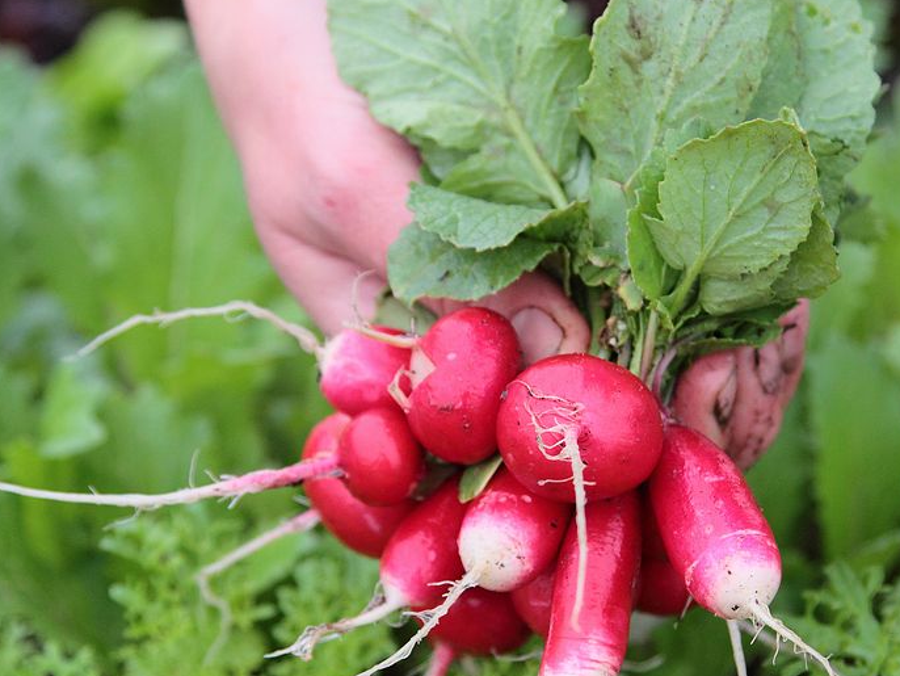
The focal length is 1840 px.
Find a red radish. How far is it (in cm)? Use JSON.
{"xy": [580, 436], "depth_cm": 37.7}
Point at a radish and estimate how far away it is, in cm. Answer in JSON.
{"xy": [441, 567], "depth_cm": 40.8}
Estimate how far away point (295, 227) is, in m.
0.446
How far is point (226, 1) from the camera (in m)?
0.464
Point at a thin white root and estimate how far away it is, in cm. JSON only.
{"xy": [190, 494], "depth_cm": 41.2}
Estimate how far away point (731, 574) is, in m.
0.379
